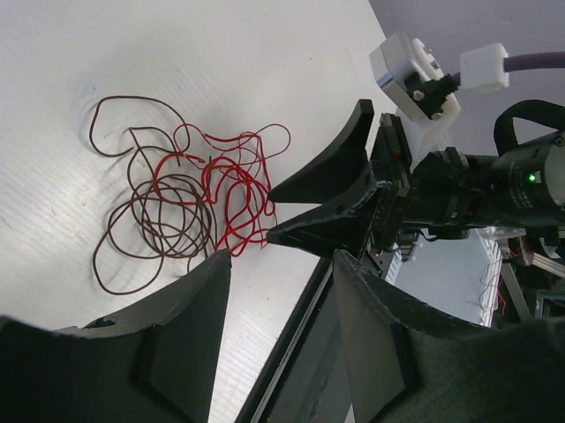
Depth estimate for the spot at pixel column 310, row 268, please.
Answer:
Maybe 17.2 inches.
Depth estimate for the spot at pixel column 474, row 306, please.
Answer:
Maybe 32.2 inches.
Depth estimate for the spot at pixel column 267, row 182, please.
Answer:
Maybe 15.6 inches.
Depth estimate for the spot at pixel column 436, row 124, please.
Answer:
Maybe 8.3 inches.
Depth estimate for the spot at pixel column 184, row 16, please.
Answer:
Maybe 13.3 inches.
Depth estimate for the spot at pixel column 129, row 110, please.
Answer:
Maybe 11.6 inches.
